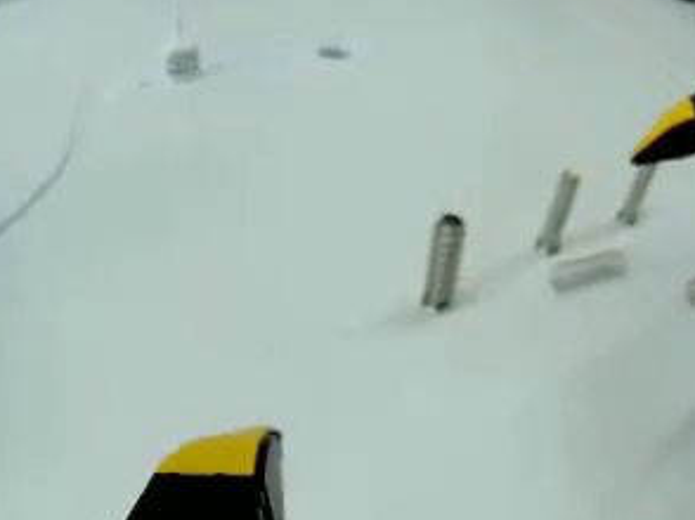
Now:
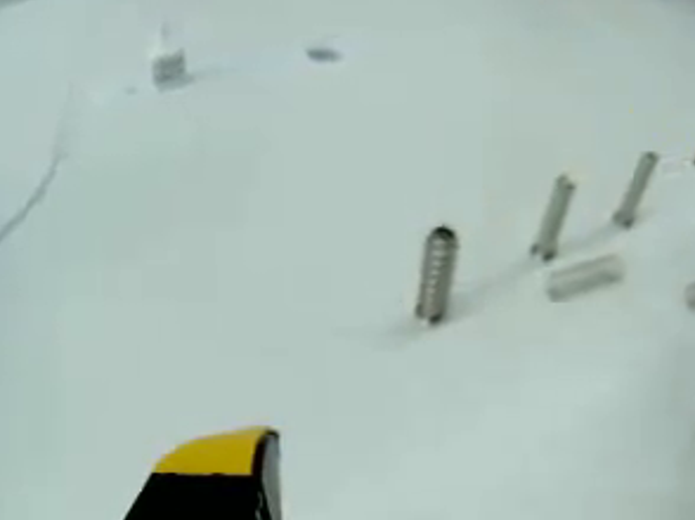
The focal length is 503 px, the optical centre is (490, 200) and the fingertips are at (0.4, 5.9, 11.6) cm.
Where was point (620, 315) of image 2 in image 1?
[622, 310]
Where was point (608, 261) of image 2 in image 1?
[611, 256]
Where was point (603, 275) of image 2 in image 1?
[607, 269]
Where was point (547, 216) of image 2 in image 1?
[552, 210]
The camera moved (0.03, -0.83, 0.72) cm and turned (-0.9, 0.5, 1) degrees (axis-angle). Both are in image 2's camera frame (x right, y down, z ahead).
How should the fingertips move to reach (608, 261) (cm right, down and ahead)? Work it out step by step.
In image 1: (611, 256)
Lens distortion: small
Corrected for the turn = (611, 256) rotated by (0.9, -0.5, -1) degrees = (607, 246)
Shift in y = 246 - 261 = -15 px
Pixels from centre = 246 - 200 = 46 px
Depth = (focal length * move down - pixels from centre * move ahead) / shift = (503 * (-0.83) - 46 * 0.72) / (-15) = (-417.49 - 33.12) / (-15) = -450.61 / (-15) = 30.0 cm
Right of the camera: about 7.2 cm
Down from the camera: about 3.7 cm
From the fingertips = (right, down, depth) - fingertips = (7.2, 3.7, 30.0) - (0.4, 5.9, 11.6) = (6.8, -2.2, 18.4) cm
If I closed now, would that point be between the fingertips? no
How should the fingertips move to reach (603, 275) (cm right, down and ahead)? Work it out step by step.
In image 1: (607, 269)
Lens distortion: small
Corrected for the turn = (607, 269) rotated by (0.9, -0.5, -1) degrees = (603, 259)
Shift in y = 259 - 275 = -16 px
Pixels from centre = 259 - 200 = 59 px
Depth = (focal length * move down - pixels from centre * move ahead) / shift = (503 * (-0.83) - 59 * 0.72) / (-16) = (-417.49 - 42.48) / (-16) = -459.97 / (-16) = 28.7 cm
Right of the camera: about 6.7 cm
Down from the camera: about 4.4 cm
From the fingertips = (right, down, depth) - fingertips = (6.7, 4.4, 28.7) - (0.4, 5.9, 11.6) = (6.3, -1.5, 17.1) cm
If I closed now, would that point be between the fingertips? no
